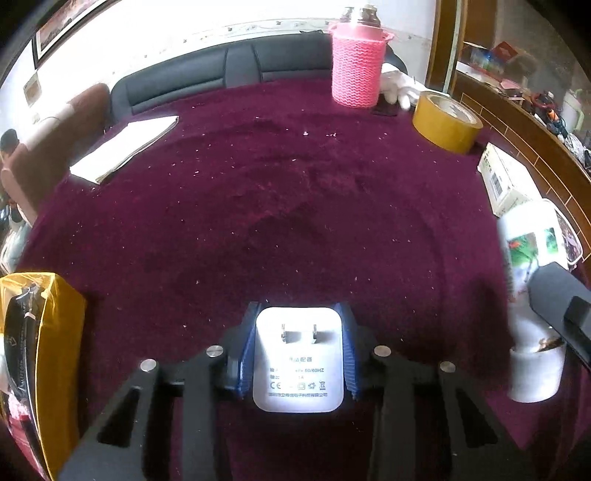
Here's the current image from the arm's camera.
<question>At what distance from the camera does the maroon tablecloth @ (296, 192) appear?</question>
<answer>18.3 cm</answer>
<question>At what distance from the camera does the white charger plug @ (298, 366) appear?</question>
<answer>8.6 cm</answer>
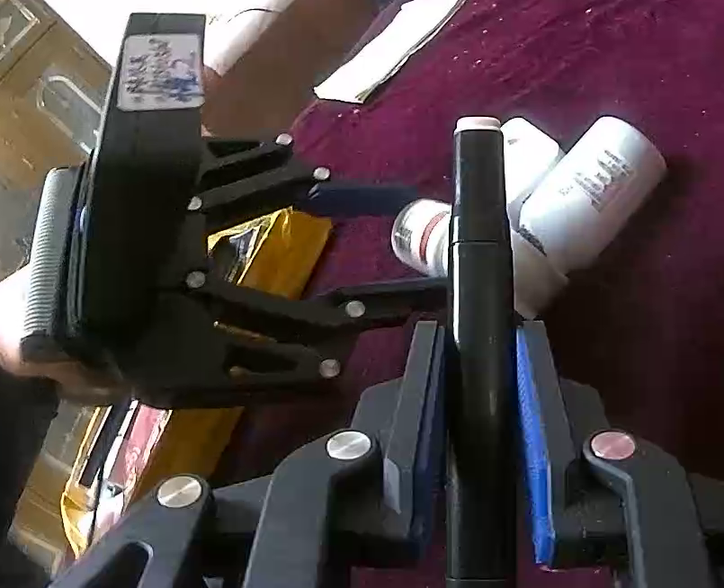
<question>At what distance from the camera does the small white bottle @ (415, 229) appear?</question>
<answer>23.5 cm</answer>
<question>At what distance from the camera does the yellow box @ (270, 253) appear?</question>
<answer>37.7 cm</answer>
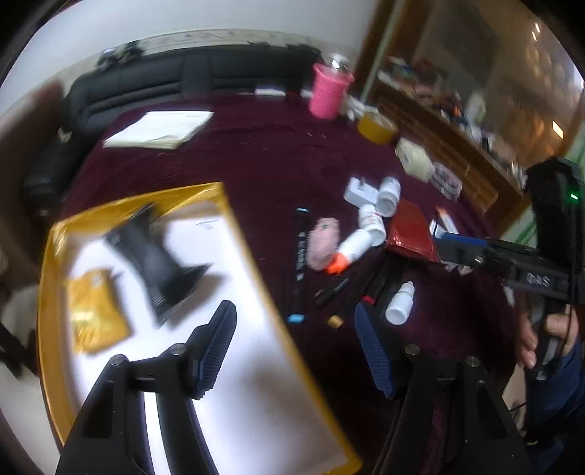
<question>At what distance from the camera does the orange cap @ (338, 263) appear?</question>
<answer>24.2 cm</answer>
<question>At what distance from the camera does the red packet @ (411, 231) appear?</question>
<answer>27.4 cm</answer>
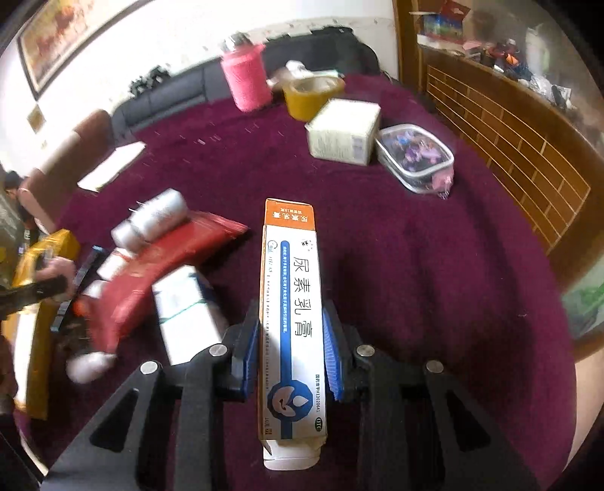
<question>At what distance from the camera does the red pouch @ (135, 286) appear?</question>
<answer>15.4 cm</answer>
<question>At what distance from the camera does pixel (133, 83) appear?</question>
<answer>103.1 cm</answer>
